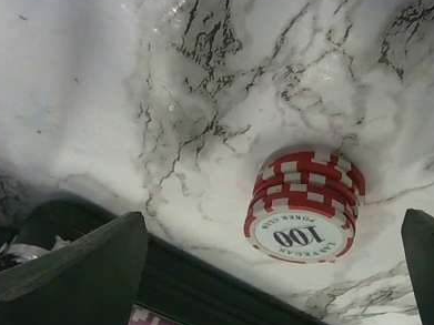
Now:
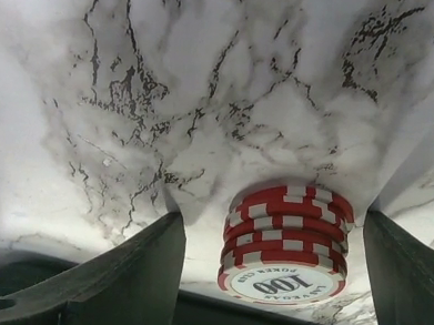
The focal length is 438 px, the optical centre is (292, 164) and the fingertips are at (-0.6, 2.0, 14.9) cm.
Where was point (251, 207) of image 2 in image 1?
[283, 164]
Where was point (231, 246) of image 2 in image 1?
[261, 195]
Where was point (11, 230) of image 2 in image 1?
[64, 167]
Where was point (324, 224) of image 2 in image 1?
[342, 186]
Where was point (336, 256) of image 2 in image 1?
[349, 215]
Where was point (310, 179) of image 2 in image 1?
[335, 147]
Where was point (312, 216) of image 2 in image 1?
[333, 178]
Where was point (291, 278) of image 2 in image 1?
[308, 230]
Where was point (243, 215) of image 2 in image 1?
[276, 170]
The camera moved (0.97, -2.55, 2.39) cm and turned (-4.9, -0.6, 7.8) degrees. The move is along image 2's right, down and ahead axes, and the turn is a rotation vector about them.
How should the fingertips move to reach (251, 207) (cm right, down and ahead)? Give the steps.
In image 1: (283, 164)
Lens distortion: small
Corrected for the turn = (283, 164) rotated by (4.9, 0.6, -7.8) degrees = (285, 127)
Shift in y = 127 - 207 = -80 px
Pixels from centre = 127 - 164 = -37 px
Depth = (focal length × move down - pixels from centre × move ahead) / shift = (438 × (-2.55) - (-37) × 2.39) / (-80) = (-1116.9 - (-88.43)) / (-80) = -1028.47 / (-80) = 12.9 cm
Right of the camera = (x - centre x) × depth / focal length = (251 - 292) × 12.9 / 438 = -1.2 cm
Down from the camera = (y - centre y) × depth / focal length = (207 - 164) × 12.9 / 438 = 1.3 cm
From the fingertips = (right, down, depth) - fingertips = (-1.2, 1.3, 12.9) - (-0.6, 2.0, 14.9) = (-0.6, -0.7, -2.0) cm
Is that point where the fingertips would close? no
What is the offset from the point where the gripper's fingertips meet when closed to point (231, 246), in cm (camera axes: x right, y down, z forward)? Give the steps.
In image 1: (261, 195)
Lens distortion: small
Corrected for the turn = (261, 195) rotated by (4.9, 0.6, -7.8) degrees = (268, 161)
Shift in y = 161 - 246 = -85 px
Pixels from centre = 161 - 164 = -3 px
Depth = (focal length × move down - pixels from centre × move ahead) / shift = (438 × (-2.55) - (-3) × 2.39) / (-85) = (-1116.9 - (-7.17)) / (-85) = -1109.73 / (-85) = 13.1 cm
Right of the camera = (x - centre x) × depth / focal length = (231 - 292) × 13.1 / 438 = -1.8 cm
Down from the camera = (y - centre y) × depth / focal length = (246 - 164) × 13.1 / 438 = 2.5 cm
From the fingertips = (right, down, depth) - fingertips = (-1.8, 2.5, 13.1) - (-0.6, 2.0, 14.9) = (-1.2, 0.5, -1.8) cm
Is that point where the fingertips would close? maybe
